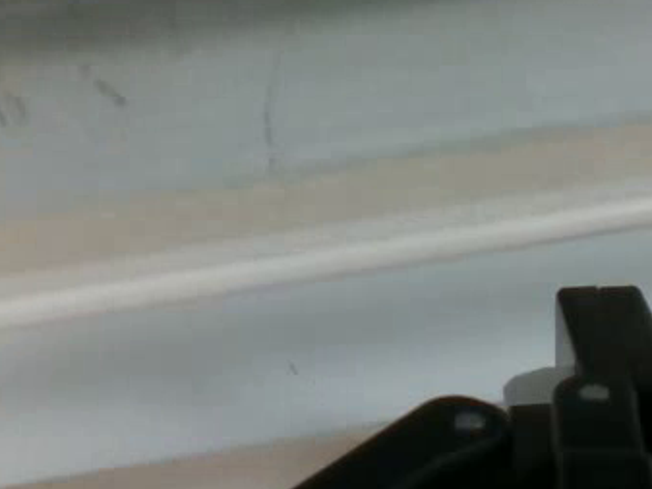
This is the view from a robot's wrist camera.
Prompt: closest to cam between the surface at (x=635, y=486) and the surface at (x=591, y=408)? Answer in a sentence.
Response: The surface at (x=635, y=486) is nearer the lens.

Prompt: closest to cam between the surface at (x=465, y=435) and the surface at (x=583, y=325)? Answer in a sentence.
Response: The surface at (x=465, y=435) is nearer the lens.

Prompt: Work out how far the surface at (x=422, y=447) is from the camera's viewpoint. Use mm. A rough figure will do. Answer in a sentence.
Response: It's 132mm away.

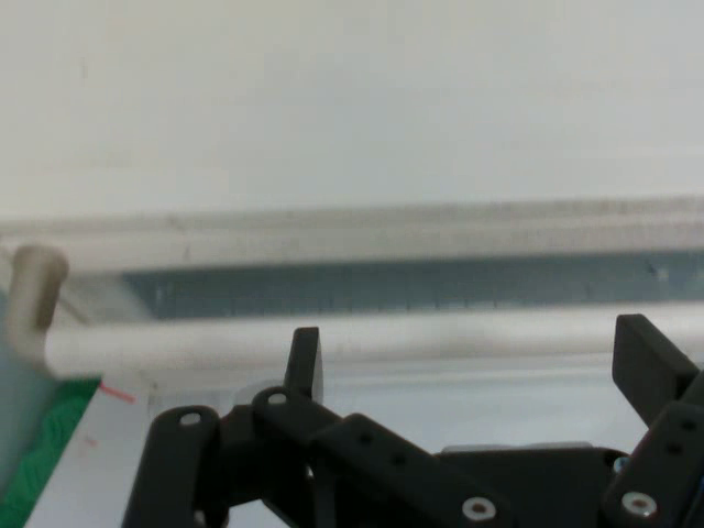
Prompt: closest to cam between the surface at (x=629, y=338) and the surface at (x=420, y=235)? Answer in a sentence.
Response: The surface at (x=629, y=338) is nearer the lens.

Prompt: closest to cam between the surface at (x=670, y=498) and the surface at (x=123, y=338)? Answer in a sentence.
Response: The surface at (x=670, y=498) is nearer the lens.

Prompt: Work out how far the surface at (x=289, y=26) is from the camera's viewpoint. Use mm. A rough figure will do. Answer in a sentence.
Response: It's 319mm away.

